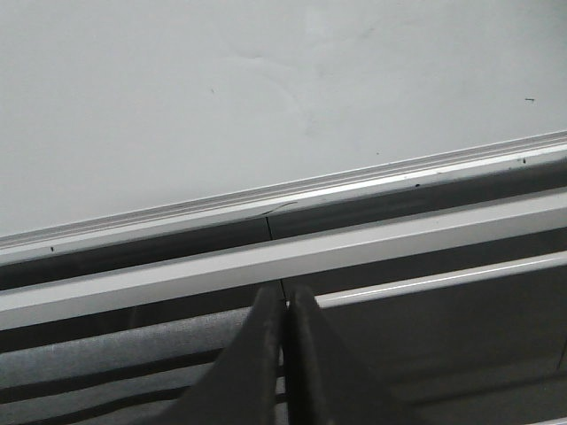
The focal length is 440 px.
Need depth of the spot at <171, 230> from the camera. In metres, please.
The camera is 0.264 m from the spot at <171, 230>.
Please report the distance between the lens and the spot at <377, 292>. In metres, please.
The camera is 0.323 m from the spot at <377, 292>.
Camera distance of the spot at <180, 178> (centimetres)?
About 24.7 cm from the camera.
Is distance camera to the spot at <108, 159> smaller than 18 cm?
No.
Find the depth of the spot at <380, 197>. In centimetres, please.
26.6 cm or so.
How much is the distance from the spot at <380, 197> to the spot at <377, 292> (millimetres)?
Straight line: 92 mm.
